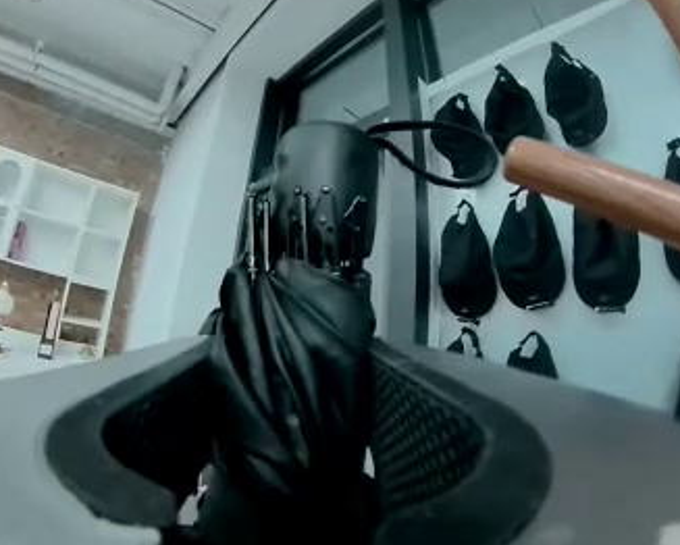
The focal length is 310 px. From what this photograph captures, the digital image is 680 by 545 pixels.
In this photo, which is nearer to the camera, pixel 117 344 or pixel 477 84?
pixel 477 84

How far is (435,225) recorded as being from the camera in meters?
0.804

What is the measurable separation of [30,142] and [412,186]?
2.412 meters

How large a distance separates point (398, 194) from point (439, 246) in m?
0.169

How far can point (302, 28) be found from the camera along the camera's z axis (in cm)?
119.0

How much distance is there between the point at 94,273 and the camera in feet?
5.316

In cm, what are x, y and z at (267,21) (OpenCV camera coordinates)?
(-32.2, -117.4, 114.8)

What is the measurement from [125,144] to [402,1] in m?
2.128

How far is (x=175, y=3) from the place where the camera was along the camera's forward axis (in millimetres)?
1192

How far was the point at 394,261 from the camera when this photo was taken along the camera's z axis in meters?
0.791

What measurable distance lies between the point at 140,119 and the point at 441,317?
2265 millimetres

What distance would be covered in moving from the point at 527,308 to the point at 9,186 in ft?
7.936

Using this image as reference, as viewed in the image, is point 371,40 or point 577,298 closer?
point 577,298

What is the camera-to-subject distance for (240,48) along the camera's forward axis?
1349 mm

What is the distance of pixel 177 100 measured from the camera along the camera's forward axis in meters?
1.858

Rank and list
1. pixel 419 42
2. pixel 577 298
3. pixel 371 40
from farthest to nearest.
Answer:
1. pixel 371 40
2. pixel 419 42
3. pixel 577 298

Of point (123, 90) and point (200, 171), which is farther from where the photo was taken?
point (123, 90)

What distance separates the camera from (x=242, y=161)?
1451 millimetres

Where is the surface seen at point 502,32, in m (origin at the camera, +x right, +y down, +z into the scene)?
(0.552, -0.714, 0.767)

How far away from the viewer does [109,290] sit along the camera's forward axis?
5.563 feet

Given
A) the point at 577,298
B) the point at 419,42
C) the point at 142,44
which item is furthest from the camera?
the point at 142,44

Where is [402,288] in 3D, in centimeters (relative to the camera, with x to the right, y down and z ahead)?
(14.7, 3.9, 76.5)

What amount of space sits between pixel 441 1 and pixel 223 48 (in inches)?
48.63
